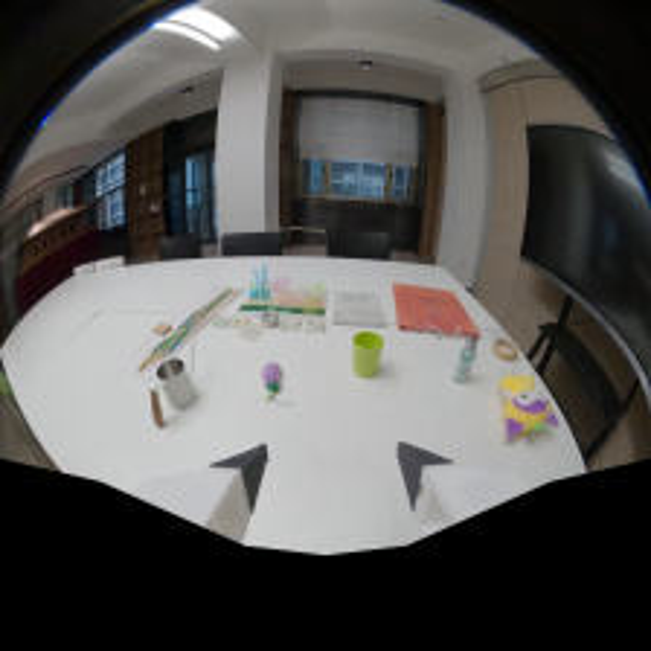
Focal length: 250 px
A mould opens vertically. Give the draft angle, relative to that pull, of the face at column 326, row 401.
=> 90°
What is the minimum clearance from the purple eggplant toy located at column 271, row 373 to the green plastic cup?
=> 16 centimetres
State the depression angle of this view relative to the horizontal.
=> 31°
